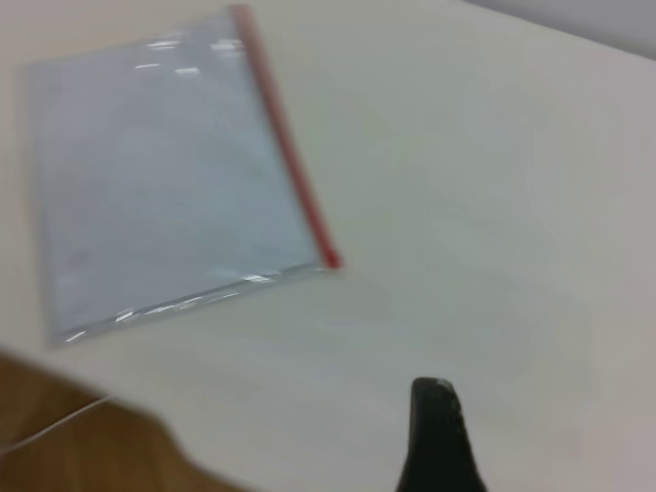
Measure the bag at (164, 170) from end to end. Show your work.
Actual size: about 24.1 cm
Opposite edges: (35, 208), (290, 135)
Size in the image = sqrt((290 - 35)^2 + (208 - 135)^2) = 265 px
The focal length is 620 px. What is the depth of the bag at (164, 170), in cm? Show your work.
Distance from the camera = focal length * actual size / size in the image = 620 * 24.1 / 265 = 56.4 cm
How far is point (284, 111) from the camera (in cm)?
63.2
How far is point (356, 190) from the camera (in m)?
0.586
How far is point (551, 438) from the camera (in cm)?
47.3
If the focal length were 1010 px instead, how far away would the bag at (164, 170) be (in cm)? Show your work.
Distance from the camera = focal length * actual size / size in the image = 1010 * 24.1 / 265 = 91.9 cm
